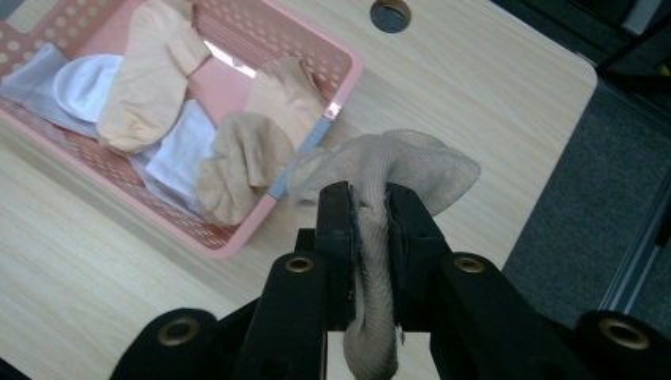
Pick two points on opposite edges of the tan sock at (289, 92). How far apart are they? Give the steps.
Actual size ≈ 6.2 cm
Endpoints: (271, 117), (307, 71)
Size in pixels = sqrt((307 - 271)^2 + (117 - 71)^2) = 58 px
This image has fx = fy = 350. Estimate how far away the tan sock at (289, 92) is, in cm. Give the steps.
Distance = focal length * actual size / size in pixels = 350 * 6.2 / 58 = 37.4 cm
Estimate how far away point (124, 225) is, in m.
0.343
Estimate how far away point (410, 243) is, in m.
0.076
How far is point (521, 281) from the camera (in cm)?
102.9
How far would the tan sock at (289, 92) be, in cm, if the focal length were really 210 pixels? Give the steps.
Distance = focal length * actual size / size in pixels = 210 * 6.2 / 58 = 22.4 cm
